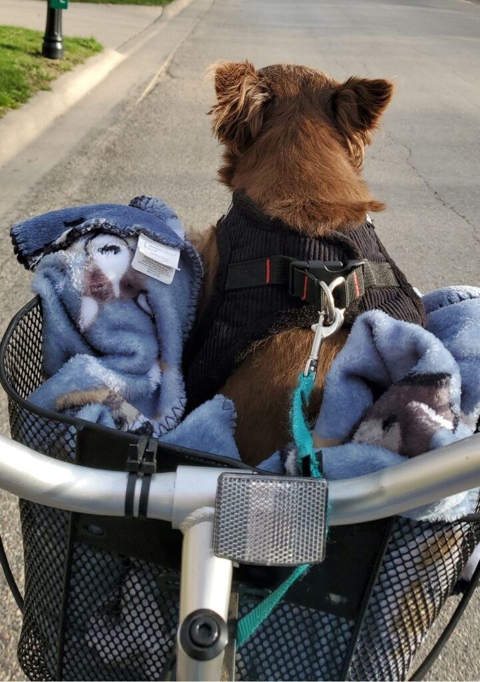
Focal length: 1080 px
how far behind the teal leash @ (304, 451), depth-wise, is the fabric tag @ (156, 260) (centimetres)? Answer in JSON. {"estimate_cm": 17.2}
Give an estimate of the distance between the leash clip @ (325, 324) and the blue fleece blanket @ (120, 321). Report lengths in centimetres. Answer in JSON. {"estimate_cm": 16.5}
If you measured straight from the fabric tag @ (156, 260) to point (372, 88) with a ruler, what would you get (centimetres)? Answer in JSON. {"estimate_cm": 32.9}
what is distance of the plastic buckle to the camera
Report lengths in centimetres. Answer in JSON. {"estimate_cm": 73.7}
